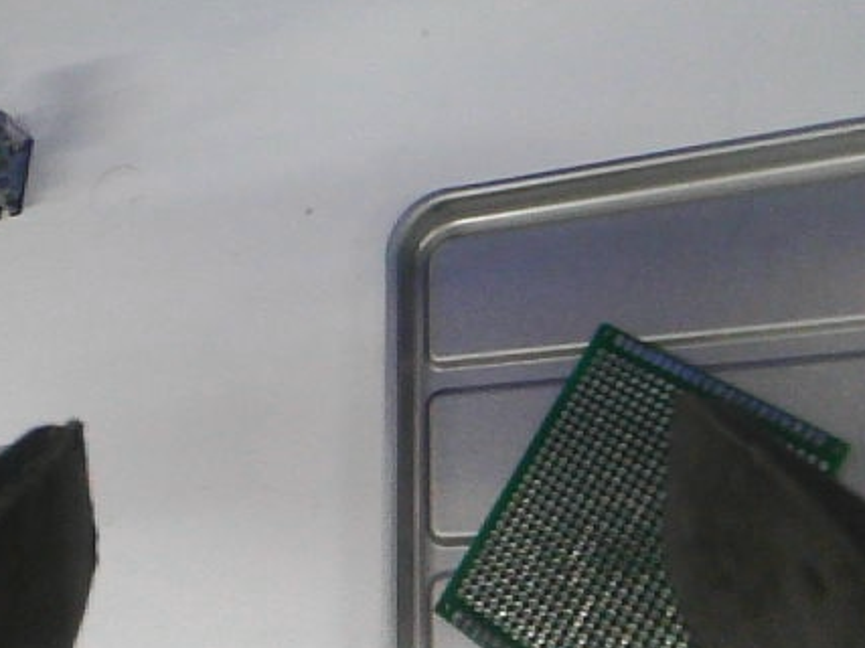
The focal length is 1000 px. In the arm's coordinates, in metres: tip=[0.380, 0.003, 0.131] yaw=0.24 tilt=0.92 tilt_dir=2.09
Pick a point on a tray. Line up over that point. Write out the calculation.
Tray: at (825, 266)
Going straight down, the gripper lands at: (583, 623)
Gap right in the image ≈ 0.067 m
Gap up in the image ≈ 0.075 m
Image right, in the arm's axes = (cos(yaw), sin(yaw)) = (cos(0.24), sin(0.24)) = (0.971, 0.238)
Image up, in the arm's axes = (-sin(yaw), cos(yaw)) = (-0.238, 0.971)
Move = gap right × image right + gap up × image up = 0.067 × (0.971, 0.238) + 0.075 × (-0.238, 0.971) = (0.047, 0.089) m
Target = tip + move = (0.380, 0.003) + (0.047, 0.089) = (0.427, 0.092) m
Distance to move = √(0.047² + 0.089²) = 0.101 m
Lined up before moving (within 0.02 m)? 0.101 ≥ 0.02, so no
